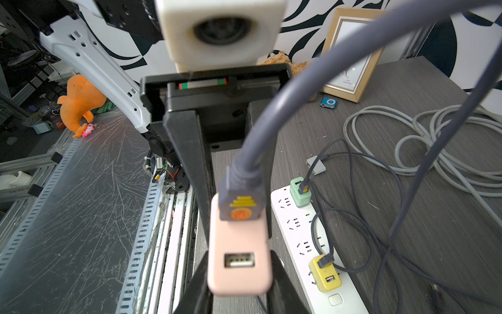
1. If my eyes are on the cube located at <239, 259> and I'm where the camera is, should I glance right or left to spot the yellow charger located at <325, 274>?
right
2. Coming at the green charger located at <297, 196> from the side nearest the gripper: is that from the left or right in the image?
left
3. To find the cube located at <239, 259> in the image after spotting the yellow charger located at <325, 274>, should I look left or right?
left
4. Adding atmospheric haze in post, where far objects fade toward gray, which of the cube located at <239, 259> or the yellow charger located at <325, 274> would fade more toward gray?
the yellow charger
5. If a depth map placed the green charger located at <297, 196> at the distance where the cube located at <239, 259> really is, would the mapped distance for the green charger located at <297, 196> be too high or too low?
too low
